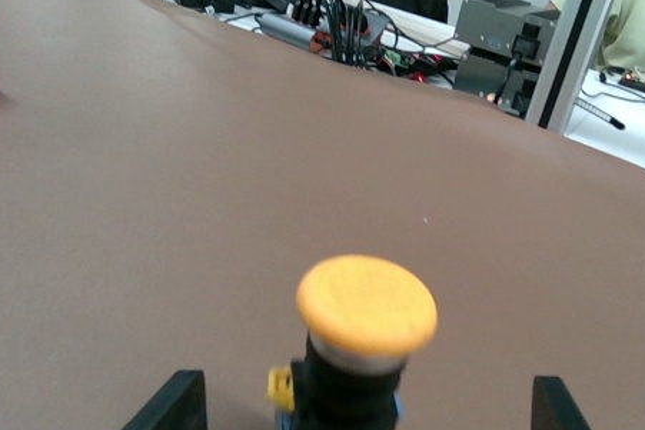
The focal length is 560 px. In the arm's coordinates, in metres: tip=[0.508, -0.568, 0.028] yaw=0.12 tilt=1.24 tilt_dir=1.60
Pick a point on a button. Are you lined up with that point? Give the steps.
Button: pixel (351, 385)
Where the gripper would land if it went straight down: (370, 407)
Offset right in the picture ≈ -0.008 m
Offset up in the picture ≈ -0.014 m (as if seen from straight overhead; perspective puts the point's pixel above the landing spot)
Picture right, in the arm's axes = (cos(yaw), sin(yaw)) = (cos(0.12), sin(0.12)) = (0.993, 0.120)
Picture up, in the arm's axes = (-sin(yaw), cos(yaw)) = (-0.120, 0.993)
Move = offset right × picture right + offset up × picture up = -0.008 × (0.993, 0.120) + (-0.014) × (-0.120, 0.993) = (-0.006, -0.015) m
Goal = tip + move = (0.508, -0.568) + (-0.006, -0.015) = (0.502, -0.583) m
Length of the move = √((-0.006)² + (-0.015)²) = 0.016 m
Lined up (within 0.02 m)? 0.016 < 0.02, so yes
